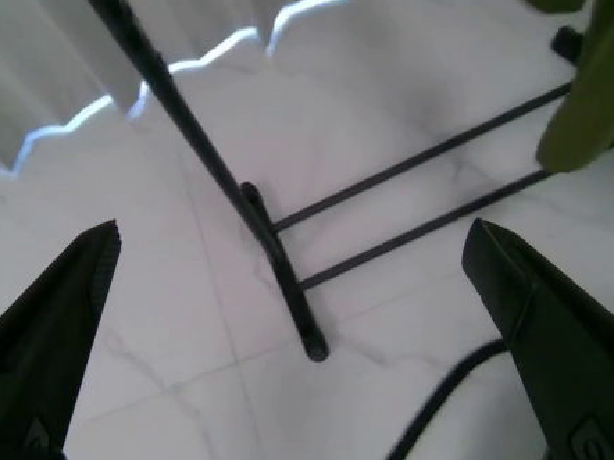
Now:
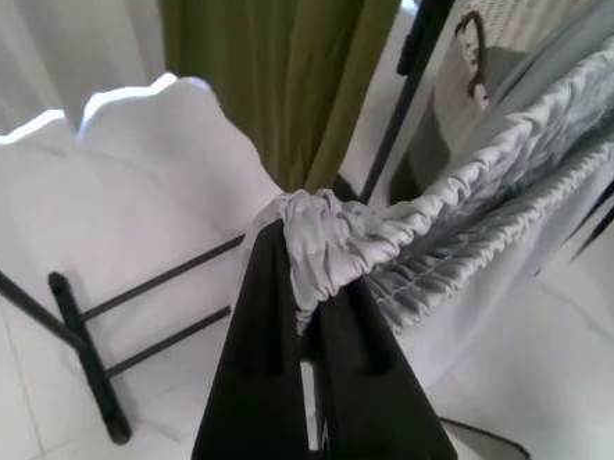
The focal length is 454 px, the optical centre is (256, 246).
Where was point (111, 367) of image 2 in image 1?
[306, 279]
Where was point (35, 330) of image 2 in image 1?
[228, 241]
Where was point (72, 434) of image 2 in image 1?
[267, 346]
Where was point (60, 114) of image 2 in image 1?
[250, 31]
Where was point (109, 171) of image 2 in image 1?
[299, 83]
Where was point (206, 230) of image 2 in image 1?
[411, 136]
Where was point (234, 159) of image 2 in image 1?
[444, 54]
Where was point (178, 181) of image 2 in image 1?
[377, 85]
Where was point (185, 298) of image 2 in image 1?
[389, 209]
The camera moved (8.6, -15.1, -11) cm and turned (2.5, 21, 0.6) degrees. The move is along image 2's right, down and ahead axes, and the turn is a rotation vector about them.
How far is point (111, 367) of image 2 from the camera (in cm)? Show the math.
In image 1: (306, 279)
Lens distortion: small
Corrected for the turn = (306, 279) rotated by (-2.5, -21, -0.6) degrees = (137, 301)
Disparity in y = 301 − 367 = -66 px
Pixels from centre = 301 − 246 = 55 px
Depth = (focal length × move down − pixels from centre × move ahead) / disparity = (454 × (-15.1) − 55 × (-11)) / (-66) = (-6855.4 − (-605)) / (-66) = -6250.4 / (-66) = 94.7 cm
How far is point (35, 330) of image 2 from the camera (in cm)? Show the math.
In image 1: (228, 241)
Lens distortion: small
Corrected for the turn = (228, 241) rotated by (-2.5, -21, -0.6) degrees = (49, 263)
Disparity in y = 263 − 330 = -67 px
Pixels from centre = 263 − 246 = 17 px
Depth = (focal length × move down − pixels from centre × move ahead) / disparity = (454 × (-15.1) − 17 × (-11)) / (-67) = (-6855.4 − (-187)) / (-67) = -6668.4 / (-67) = 99.5 cm
